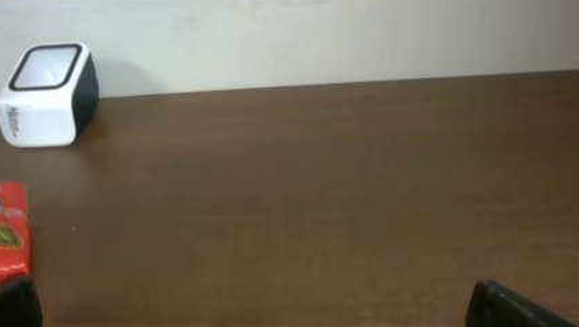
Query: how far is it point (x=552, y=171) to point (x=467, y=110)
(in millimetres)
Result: around 139 millimeters
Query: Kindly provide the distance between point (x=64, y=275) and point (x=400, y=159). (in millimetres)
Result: around 328 millimeters
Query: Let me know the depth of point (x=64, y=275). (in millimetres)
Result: around 332 millimeters
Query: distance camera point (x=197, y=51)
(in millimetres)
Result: around 599 millimeters
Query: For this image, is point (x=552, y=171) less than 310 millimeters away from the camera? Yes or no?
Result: no
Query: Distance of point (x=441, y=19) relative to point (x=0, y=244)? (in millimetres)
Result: around 568 millimeters
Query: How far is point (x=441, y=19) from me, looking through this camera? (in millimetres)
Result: around 603 millimeters
